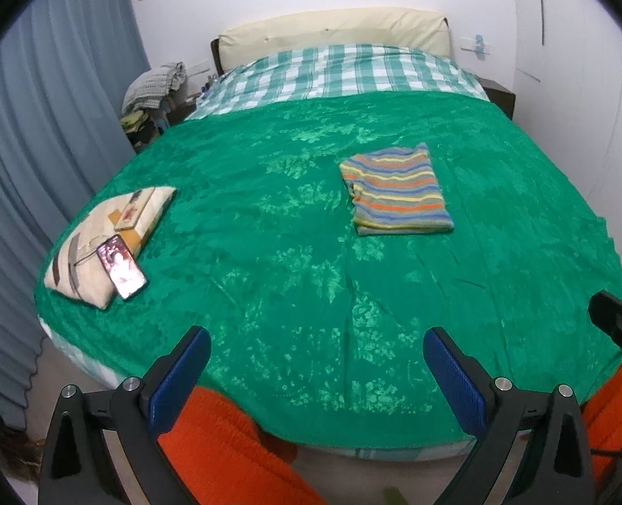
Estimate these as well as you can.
- How far is point <346, 471> from me, looking through this camera in millimetres? Format: JSON
- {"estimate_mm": 485}
- In this photo, does point <145, 114> lie less than 1000 millimeters from the point the shot was taken from? Format: JSON
- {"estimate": false}
- Which of these two is further from the camera: point <377, 125>, point <411, 269>? Format: JSON
- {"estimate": "point <377, 125>"}
